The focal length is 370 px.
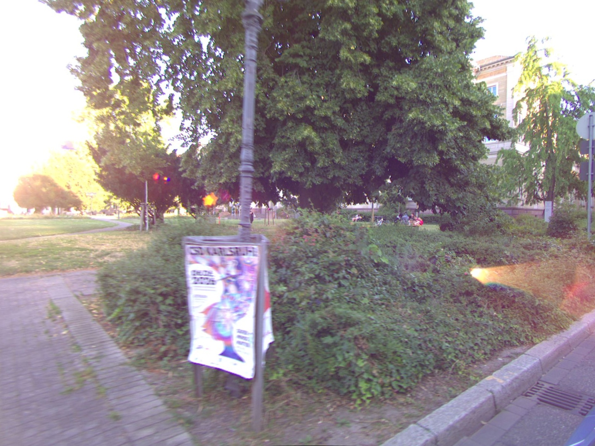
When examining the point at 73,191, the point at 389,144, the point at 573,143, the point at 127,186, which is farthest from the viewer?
the point at 73,191

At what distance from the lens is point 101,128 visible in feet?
37.4

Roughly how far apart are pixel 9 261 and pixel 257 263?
6.79 meters

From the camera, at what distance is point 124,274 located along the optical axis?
4.15m

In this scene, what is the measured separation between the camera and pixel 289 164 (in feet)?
31.8

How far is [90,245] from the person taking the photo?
11.5 meters

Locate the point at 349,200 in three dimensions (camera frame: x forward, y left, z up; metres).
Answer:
(16.23, -2.33, 0.98)

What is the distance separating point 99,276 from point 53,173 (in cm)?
8510

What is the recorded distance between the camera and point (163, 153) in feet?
68.2

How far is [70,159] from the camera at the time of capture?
79707 millimetres

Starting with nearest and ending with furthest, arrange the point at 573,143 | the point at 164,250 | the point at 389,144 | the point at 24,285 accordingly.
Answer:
the point at 164,250, the point at 24,285, the point at 389,144, the point at 573,143

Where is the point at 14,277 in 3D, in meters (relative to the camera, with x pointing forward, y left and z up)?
(7.35, 5.42, -1.00)

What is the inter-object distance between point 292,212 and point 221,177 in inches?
188

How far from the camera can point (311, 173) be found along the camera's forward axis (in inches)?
386

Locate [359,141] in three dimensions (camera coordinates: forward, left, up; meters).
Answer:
(10.51, -1.80, 2.24)

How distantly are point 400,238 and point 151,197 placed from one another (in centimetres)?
1746

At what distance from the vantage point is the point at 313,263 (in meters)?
4.68

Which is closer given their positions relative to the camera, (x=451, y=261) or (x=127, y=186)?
(x=451, y=261)

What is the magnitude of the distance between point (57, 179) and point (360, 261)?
87.2 metres

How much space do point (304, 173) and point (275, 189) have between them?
4.28 m

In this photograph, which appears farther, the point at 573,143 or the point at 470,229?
the point at 573,143

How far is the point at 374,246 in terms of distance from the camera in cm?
592

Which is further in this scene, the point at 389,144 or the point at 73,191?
the point at 73,191
